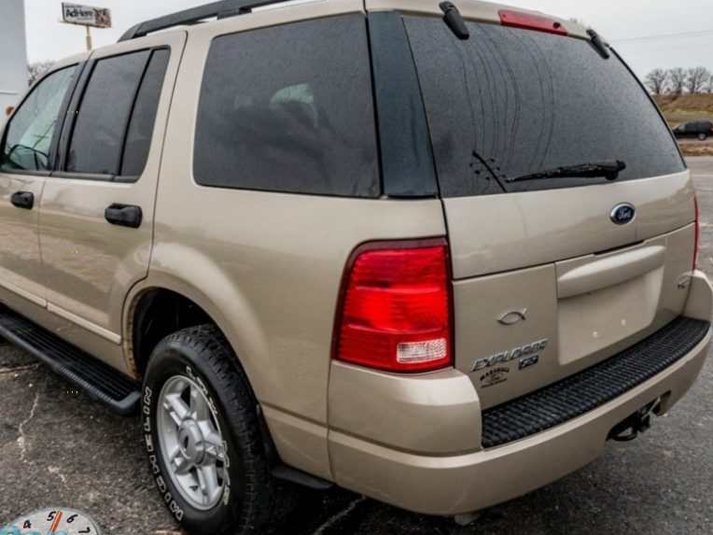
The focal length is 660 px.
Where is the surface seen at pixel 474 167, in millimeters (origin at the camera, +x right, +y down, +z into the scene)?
(356, -303, 2009)

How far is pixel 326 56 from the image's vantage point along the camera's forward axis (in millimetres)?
2104

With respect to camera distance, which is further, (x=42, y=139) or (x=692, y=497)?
(x=42, y=139)

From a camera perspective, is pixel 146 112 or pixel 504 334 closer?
pixel 504 334

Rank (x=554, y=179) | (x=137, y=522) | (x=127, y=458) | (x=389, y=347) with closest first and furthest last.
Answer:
(x=389, y=347) < (x=554, y=179) < (x=137, y=522) < (x=127, y=458)

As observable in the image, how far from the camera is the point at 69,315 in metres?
3.25

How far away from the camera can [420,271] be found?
6.06 ft

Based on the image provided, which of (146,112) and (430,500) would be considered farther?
(146,112)

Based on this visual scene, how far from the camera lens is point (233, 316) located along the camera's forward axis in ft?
7.16

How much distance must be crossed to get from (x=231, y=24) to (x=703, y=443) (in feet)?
9.79

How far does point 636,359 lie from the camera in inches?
100

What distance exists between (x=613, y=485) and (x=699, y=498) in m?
0.34

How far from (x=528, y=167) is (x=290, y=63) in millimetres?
863

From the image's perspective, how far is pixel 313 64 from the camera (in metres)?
2.14

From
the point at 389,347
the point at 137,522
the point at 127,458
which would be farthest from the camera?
the point at 127,458

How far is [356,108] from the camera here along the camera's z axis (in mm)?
1974

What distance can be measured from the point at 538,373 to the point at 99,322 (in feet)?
6.44

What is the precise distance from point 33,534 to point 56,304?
3.93ft

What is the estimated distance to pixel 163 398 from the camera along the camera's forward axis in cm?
260

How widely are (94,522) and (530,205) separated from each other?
209cm

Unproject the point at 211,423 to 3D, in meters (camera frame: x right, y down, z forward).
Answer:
(-0.54, 0.58, 2.43)

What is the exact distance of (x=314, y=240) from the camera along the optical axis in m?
1.97

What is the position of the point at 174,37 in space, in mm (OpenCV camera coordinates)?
(-758, -959, 2714)
